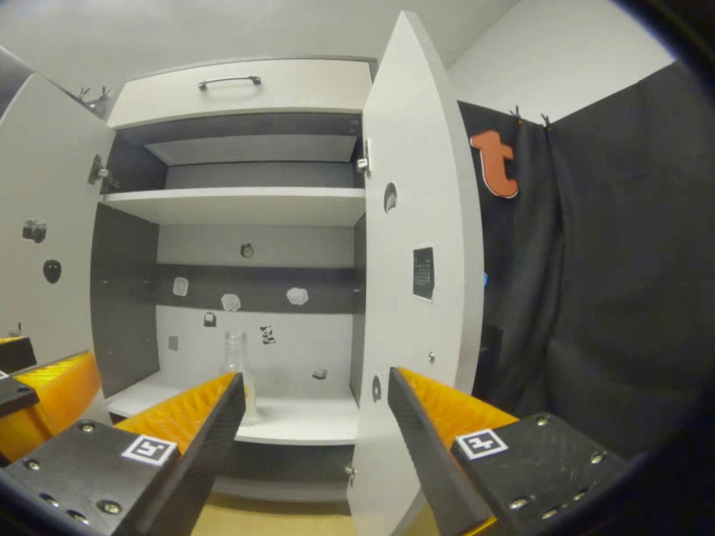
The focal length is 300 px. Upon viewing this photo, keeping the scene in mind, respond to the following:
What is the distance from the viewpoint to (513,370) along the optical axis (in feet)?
2.991

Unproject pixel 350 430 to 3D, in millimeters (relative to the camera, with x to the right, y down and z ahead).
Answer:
(-1, 347, 477)

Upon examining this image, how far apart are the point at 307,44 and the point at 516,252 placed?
163.4cm

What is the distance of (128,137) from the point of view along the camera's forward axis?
0.412 m

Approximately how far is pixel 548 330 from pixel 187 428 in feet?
3.698

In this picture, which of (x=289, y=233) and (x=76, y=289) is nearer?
(x=76, y=289)

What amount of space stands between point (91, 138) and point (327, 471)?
35.06 inches

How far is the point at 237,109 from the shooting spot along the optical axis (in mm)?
403

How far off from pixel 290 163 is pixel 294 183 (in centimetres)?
6.0

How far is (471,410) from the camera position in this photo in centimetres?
10.3

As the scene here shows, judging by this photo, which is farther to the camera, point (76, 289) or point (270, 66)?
point (270, 66)

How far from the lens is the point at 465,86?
1375 mm

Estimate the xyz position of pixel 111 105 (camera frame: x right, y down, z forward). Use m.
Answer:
(-0.495, -0.384, 0.353)

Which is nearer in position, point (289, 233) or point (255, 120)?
point (255, 120)

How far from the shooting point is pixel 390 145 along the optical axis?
30.7cm

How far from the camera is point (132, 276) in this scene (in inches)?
20.22

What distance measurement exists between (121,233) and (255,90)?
0.430m

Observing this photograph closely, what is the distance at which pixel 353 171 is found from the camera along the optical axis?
66.3 centimetres

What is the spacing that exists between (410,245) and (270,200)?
302 mm

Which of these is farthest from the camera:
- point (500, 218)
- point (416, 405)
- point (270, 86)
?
point (500, 218)

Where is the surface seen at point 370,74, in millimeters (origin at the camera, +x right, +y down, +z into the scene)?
(40, -406, 439)

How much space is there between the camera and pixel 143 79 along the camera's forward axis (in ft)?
1.225

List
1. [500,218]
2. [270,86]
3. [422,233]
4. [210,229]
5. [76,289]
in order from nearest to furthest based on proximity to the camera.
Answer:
[422,233] < [76,289] < [270,86] < [210,229] < [500,218]
